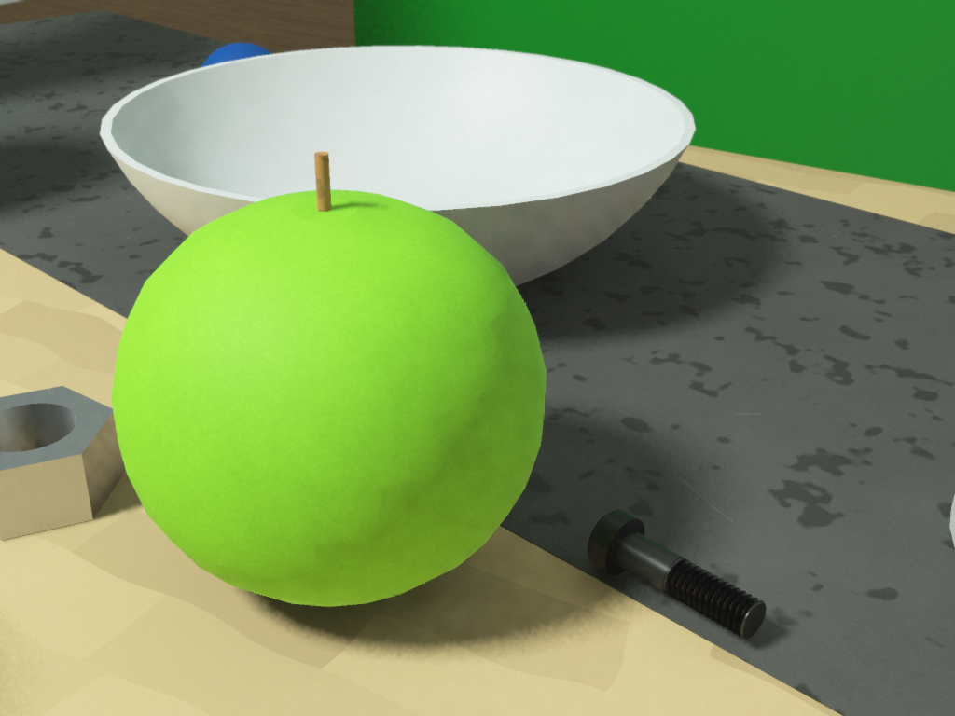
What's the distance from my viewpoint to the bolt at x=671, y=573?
21.9 cm
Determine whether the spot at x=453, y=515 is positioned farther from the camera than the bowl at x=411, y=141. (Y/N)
N
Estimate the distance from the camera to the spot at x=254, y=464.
18.2 cm
